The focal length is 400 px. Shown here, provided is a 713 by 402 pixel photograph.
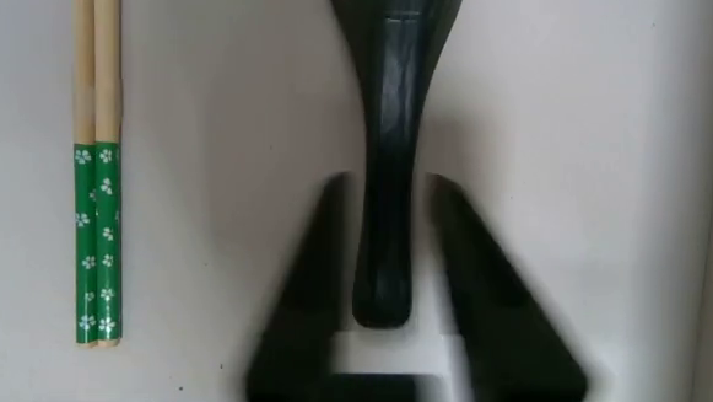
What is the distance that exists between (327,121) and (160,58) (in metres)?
0.060

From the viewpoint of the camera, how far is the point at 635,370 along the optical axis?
0.167 meters

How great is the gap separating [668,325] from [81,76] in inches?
9.60

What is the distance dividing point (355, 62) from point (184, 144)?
0.067 metres

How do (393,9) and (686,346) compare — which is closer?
(393,9)

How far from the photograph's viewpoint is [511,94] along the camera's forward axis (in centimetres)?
14.7

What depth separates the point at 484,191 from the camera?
0.152 meters

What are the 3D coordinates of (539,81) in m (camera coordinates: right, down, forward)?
(0.068, -0.044, 0.147)

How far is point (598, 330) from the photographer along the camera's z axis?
0.164 m

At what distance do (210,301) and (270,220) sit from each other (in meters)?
0.039

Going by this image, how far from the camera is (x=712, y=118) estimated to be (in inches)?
5.85

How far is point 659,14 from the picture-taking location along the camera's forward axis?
0.143 metres

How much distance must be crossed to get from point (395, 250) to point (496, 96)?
0.069 meters

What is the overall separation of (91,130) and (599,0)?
0.611ft

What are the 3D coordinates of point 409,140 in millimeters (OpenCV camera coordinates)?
(16, -19, 124)

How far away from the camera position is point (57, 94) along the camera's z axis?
13.5 centimetres

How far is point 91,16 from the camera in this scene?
0.430 ft

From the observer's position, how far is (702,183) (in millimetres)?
153

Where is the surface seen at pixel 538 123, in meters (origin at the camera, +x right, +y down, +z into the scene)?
(0.069, -0.029, 0.149)

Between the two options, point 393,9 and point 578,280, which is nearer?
point 393,9
